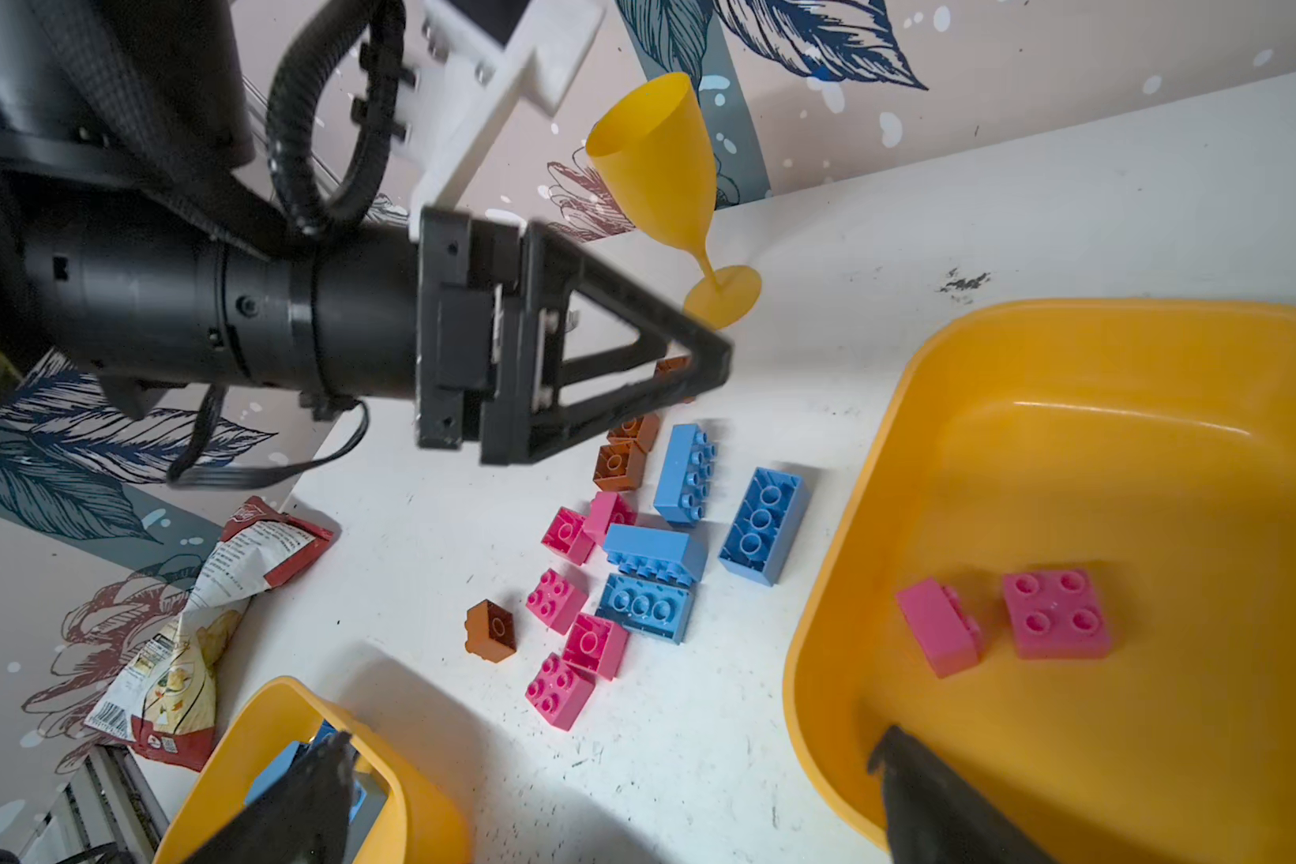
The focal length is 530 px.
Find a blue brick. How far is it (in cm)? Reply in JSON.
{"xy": [760, 536], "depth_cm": 32.8}
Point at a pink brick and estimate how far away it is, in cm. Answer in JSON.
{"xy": [1049, 599], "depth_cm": 23.4}
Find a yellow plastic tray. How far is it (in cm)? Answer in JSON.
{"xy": [1150, 444], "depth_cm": 26.0}
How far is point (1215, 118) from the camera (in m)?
0.34
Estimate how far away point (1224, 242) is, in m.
0.29
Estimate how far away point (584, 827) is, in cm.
30.9
